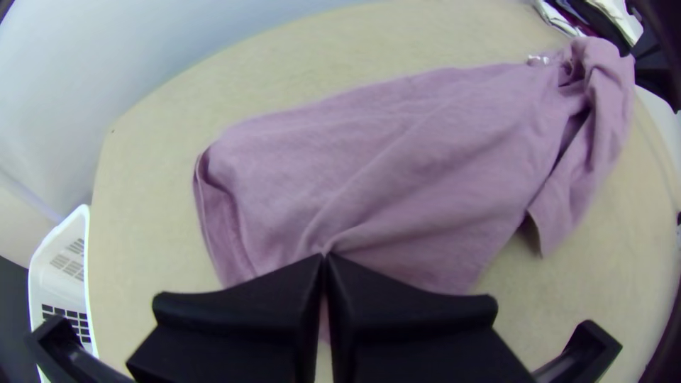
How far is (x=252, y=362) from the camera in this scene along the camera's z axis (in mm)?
33

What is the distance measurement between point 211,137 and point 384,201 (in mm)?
176

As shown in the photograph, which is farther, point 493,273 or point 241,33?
point 241,33

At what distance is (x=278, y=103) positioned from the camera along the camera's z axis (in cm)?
21.6

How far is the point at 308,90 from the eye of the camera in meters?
0.216

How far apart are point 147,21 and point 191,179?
30.6cm

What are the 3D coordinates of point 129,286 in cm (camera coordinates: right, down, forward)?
(-18.0, 8.4, 16.2)

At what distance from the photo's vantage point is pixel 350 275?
71 mm

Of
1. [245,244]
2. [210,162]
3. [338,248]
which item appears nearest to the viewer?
[338,248]

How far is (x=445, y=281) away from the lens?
0.413 feet

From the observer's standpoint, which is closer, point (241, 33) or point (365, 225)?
point (365, 225)

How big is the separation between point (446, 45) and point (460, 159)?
19.9 cm

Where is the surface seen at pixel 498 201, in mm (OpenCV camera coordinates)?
(101, 3, 115)

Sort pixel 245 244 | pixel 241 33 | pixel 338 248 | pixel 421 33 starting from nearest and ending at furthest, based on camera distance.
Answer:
pixel 338 248
pixel 245 244
pixel 421 33
pixel 241 33

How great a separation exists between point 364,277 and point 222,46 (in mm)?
438

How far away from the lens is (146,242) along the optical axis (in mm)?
178

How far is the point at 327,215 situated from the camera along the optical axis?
0.397ft

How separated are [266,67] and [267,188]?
7.08 inches

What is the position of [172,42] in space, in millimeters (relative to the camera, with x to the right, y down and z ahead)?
(-252, -255, 289)

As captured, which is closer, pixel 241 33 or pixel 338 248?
pixel 338 248

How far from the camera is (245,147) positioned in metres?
0.159

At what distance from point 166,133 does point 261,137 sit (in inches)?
6.29

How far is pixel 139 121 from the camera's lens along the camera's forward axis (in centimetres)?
26.3
